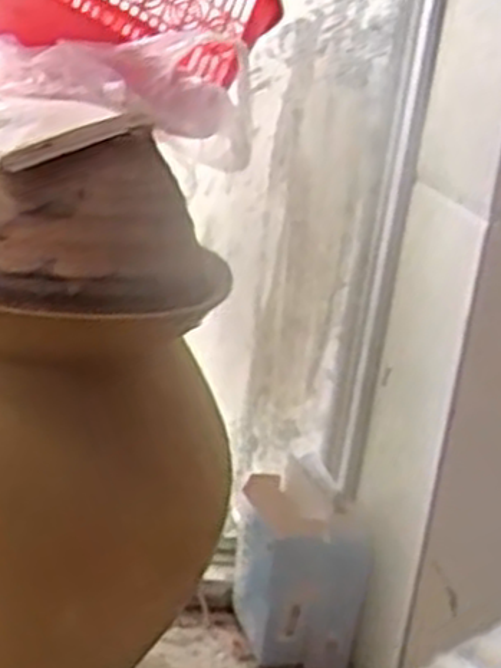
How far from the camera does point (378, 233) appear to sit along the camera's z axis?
0.906 meters

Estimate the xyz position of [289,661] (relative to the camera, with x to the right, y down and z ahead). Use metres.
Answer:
(0.030, 0.270, 0.916)

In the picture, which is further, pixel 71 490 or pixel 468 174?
pixel 468 174

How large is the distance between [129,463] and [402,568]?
0.285m

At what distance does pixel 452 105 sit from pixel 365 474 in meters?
0.328

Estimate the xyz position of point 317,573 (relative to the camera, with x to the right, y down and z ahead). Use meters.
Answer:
(0.053, 0.192, 0.886)

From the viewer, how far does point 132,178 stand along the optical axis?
2.188 ft

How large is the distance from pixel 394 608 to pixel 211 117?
17.08 inches

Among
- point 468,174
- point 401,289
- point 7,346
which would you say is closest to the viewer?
point 7,346

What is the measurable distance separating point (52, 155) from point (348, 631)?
0.491m

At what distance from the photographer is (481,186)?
0.721 meters

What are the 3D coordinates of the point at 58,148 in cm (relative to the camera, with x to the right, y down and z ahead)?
(-11.8, -11.4, 62.7)

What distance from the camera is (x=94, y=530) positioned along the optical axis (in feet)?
2.184

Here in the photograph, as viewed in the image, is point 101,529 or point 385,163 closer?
point 101,529

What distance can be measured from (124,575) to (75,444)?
0.089 meters

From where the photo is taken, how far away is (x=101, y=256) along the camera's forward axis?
2.079ft

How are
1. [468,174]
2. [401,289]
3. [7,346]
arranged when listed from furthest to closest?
[401,289]
[468,174]
[7,346]

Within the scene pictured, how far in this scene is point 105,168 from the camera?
0.654m

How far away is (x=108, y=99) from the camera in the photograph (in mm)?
643

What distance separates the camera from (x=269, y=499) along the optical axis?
907 mm

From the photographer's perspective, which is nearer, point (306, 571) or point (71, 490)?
point (71, 490)

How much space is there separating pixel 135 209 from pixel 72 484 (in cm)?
17.7

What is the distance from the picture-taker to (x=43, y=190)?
62.3 cm
